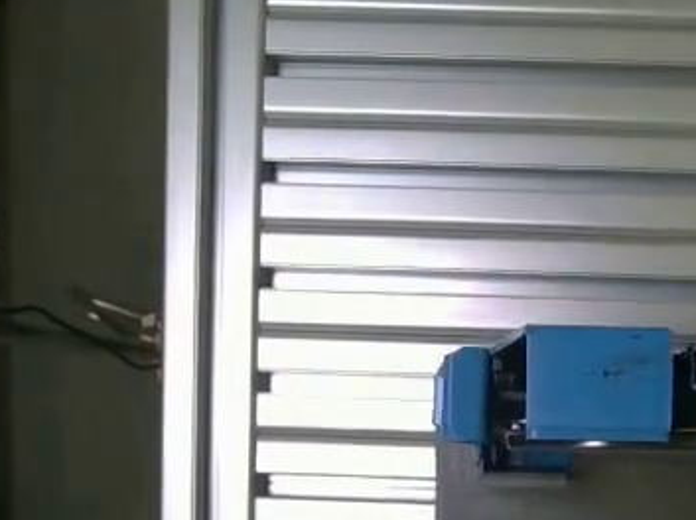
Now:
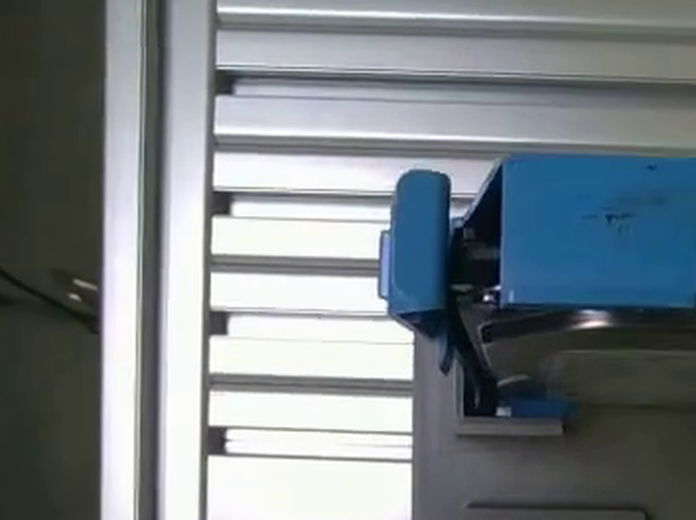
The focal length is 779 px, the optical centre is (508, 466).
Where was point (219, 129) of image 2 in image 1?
[265, 213]
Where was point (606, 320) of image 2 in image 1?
[602, 443]
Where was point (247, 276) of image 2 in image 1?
[290, 341]
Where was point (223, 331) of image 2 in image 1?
[268, 390]
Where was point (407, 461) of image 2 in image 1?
[431, 503]
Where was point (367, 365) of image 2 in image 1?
[396, 418]
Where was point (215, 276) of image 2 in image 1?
[262, 341]
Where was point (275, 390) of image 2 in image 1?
[315, 441]
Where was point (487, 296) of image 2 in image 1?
[515, 425]
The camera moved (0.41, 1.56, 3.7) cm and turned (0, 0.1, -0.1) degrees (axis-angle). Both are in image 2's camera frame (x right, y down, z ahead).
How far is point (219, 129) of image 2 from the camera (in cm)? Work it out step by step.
In image 1: (265, 213)
Lens distortion: small
With the camera's turn undone = (265, 213) rotated by (0, -0.1, 0.1) degrees = (264, 212)
Shift in y = 212 - 129 = 83 px
Pixels from centre = 212 - 466 = -254 px
Depth = (focal length * move down - pixels from centre * move ahead) / shift = (779 * 1.56 - (-254) * 3.7) / 83 = (1215.24 - (-939.8)) / 83 = 2155.04 / 83 = 26.0 cm
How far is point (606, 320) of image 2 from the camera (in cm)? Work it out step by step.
In image 1: (602, 443)
Lens distortion: small
With the camera's turn undone = (602, 443) rotated by (0, -0.1, 0.1) degrees = (601, 443)
Shift in y = 443 - 320 = 123 px
Pixels from centre = 443 - 466 = -23 px
Depth = (focal length * move down - pixels from centre * move ahead) / shift = (779 * 1.56 - (-23) * 3.7) / 123 = (1215.24 - (-85.1)) / 123 = 1300.34 / 123 = 10.6 cm
